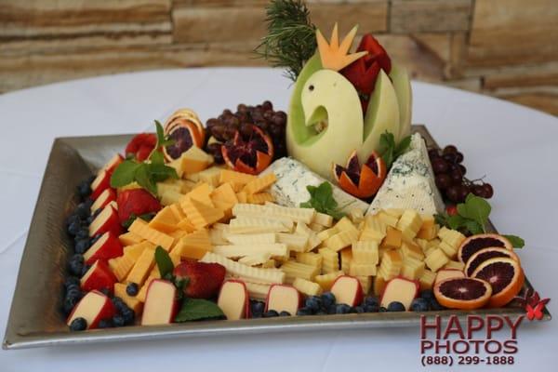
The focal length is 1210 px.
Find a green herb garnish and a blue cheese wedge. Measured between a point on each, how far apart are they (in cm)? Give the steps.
Green herb garnish: pixel (473, 219), depth: about 142.9 cm
Blue cheese wedge: pixel (298, 183), depth: about 147.9 cm
Gap across the image: about 20.9 cm
Depth gap = 147.9 - 142.9 = 5.0 cm
Distance = sqrt(gap across the image^2 + depth gap^2) = sqrt(20.9^2 + 5.0^2) = 21.5 cm
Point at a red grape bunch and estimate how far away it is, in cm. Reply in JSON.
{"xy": [245, 127], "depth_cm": 158.2}
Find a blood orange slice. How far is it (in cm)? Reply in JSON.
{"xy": [462, 293], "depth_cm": 128.9}
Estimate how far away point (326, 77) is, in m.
1.503
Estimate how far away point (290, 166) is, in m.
1.506
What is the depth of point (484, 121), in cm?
180.2
